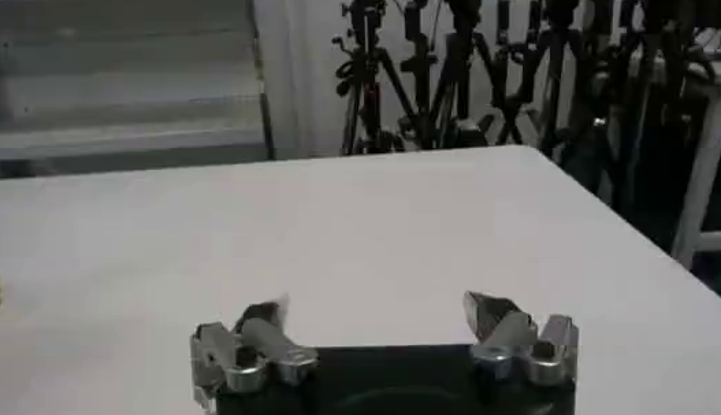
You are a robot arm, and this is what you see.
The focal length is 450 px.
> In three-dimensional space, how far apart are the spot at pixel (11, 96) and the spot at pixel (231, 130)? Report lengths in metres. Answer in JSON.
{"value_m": 0.88}
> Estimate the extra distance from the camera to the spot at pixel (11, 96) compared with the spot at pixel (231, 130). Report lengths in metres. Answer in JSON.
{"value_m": 0.33}
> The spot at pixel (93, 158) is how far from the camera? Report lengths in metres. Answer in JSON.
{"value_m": 1.47}
